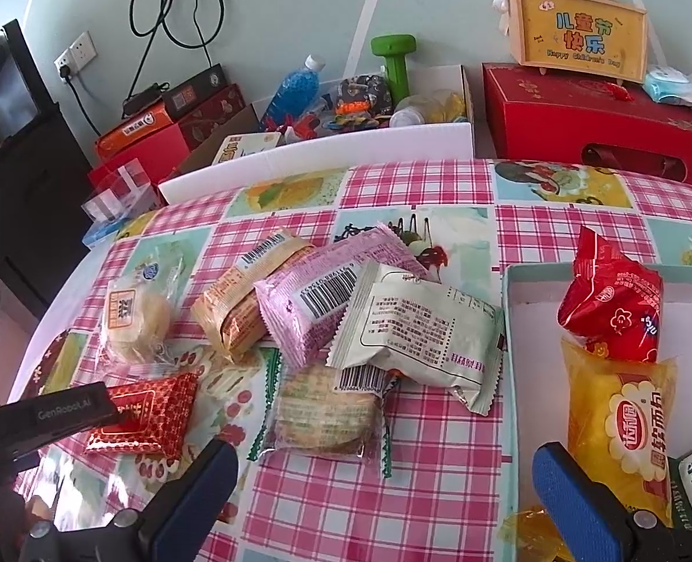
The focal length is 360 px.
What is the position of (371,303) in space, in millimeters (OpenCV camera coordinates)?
(13, 12, 184)

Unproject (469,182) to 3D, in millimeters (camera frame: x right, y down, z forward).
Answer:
(99, -83, 273)

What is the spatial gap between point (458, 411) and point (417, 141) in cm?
26.4

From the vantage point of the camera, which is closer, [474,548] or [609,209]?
[474,548]

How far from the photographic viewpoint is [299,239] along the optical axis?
24.3 cm

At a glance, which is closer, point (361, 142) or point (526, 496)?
point (526, 496)

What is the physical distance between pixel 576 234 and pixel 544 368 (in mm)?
115

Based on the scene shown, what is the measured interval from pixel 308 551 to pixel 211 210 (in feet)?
1.062

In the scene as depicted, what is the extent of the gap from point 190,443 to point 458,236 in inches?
8.93

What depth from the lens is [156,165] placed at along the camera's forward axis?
0.555 m

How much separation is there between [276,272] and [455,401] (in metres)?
0.123

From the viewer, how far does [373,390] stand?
164 millimetres

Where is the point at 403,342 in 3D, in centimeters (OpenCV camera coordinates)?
(2.7, 2.9, 16.4)

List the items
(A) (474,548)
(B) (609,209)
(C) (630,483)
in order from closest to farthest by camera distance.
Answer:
(C) (630,483) < (A) (474,548) < (B) (609,209)

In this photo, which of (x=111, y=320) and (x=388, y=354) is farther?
(x=111, y=320)

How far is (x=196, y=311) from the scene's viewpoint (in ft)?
0.792

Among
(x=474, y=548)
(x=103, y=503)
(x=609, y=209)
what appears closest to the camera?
(x=474, y=548)

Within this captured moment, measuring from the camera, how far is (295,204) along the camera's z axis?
12.41 inches

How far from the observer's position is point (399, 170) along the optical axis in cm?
30.9

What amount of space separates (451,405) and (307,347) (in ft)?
0.261

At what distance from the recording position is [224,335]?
21.8 centimetres

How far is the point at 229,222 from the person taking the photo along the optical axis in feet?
1.080

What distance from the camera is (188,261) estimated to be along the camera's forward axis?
31.6cm
